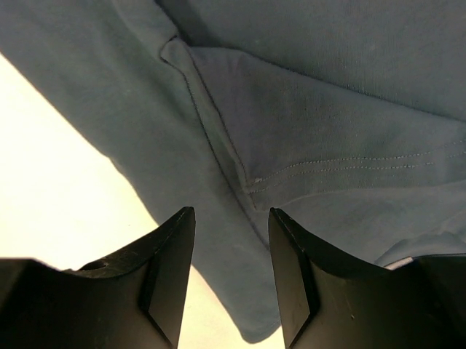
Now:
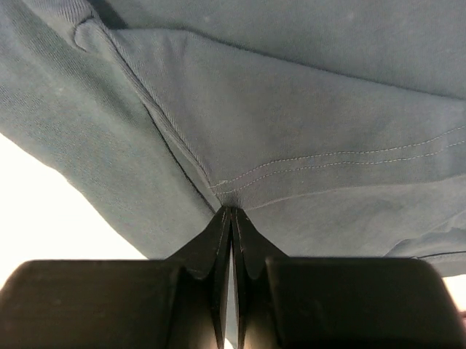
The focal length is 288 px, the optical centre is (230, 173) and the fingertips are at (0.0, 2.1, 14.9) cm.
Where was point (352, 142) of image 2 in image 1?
[366, 149]
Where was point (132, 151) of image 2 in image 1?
[179, 147]
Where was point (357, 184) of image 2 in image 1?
[367, 186]
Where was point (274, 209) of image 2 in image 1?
[292, 204]
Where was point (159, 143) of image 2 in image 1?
[203, 141]
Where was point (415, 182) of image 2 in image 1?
[417, 187]
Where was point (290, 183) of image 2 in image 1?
[311, 183]
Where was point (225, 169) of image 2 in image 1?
[260, 169]
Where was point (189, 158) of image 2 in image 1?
[234, 158]
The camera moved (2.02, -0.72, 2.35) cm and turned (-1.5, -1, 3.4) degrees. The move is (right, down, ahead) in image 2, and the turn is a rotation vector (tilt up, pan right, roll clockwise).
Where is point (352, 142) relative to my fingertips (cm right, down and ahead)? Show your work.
Same point in image 1: (366, 149)
Lens distortion: small
Without the rotation = (366, 149) rotated by (1.5, 1, -3.4) degrees = (371, 133)
Parallax in x = 371 - 352 = 19 px
Pixels from centre = 371 - 230 = 141 px
Depth = (focal length × move right - pixels from centre × move ahead) / parallax = (288 × 2.02 - 141 × 2.35) / 19 = (581.76 - 331.35) / 19 = 250.41 / 19 = 13.2 cm
Right of the camera = (x - centre x) × depth / focal length = (352 - 230) × 13.2 / 288 = 5.6 cm
Down from the camera = (y - centre y) × depth / focal length = (142 - 173) × 13.2 / 288 = -1.4 cm
Offset = (right, down, depth) - fingertips = (5.6, -1.4, 13.2) - (0.0, 2.1, 14.9) = (5.6, -3.5, -1.7) cm
Would closing now pinch that exact spot? no
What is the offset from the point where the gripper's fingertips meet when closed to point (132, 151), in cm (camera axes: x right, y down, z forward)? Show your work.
Same point in image 1: (179, 147)
Lens distortion: small
Without the rotation = (179, 147) rotated by (1.5, 1, -3.4) degrees = (182, 142)
Parallax in x = 182 - 132 = 50 px
Pixels from centre = 182 - 230 = -48 px
Depth = (focal length × move right - pixels from centre × move ahead) / parallax = (288 × 2.02 - (-48) × 2.35) / 50 = (581.76 - (-112.8)) / 50 = 694.56 / 50 = 13.9 cm
Right of the camera = (x - centre x) × depth / focal length = (132 - 230) × 13.9 / 288 = -4.7 cm
Down from the camera = (y - centre y) × depth / focal length = (151 - 173) × 13.9 / 288 = -1.1 cm
Offset = (right, down, depth) - fingertips = (-4.7, -1.1, 13.9) - (0.0, 2.1, 14.9) = (-4.7, -3.2, -1.0) cm
Would closing now pinch that exact spot? no
